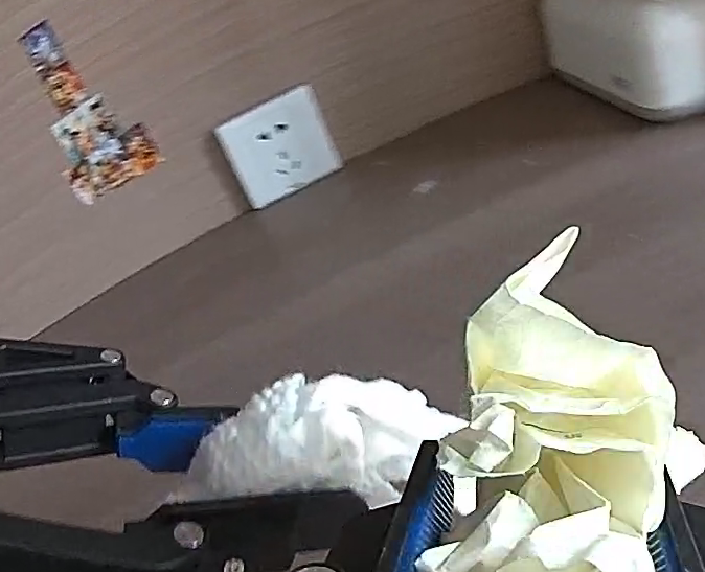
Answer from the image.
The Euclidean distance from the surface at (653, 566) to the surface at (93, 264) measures 57.2 cm.
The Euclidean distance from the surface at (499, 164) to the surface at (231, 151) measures 22.6 cm.
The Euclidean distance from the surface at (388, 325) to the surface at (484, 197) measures 12.9 cm.
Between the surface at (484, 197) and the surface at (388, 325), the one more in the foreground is the surface at (388, 325).
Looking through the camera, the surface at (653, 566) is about 7.8 cm away.
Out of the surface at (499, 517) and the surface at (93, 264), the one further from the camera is the surface at (93, 264).
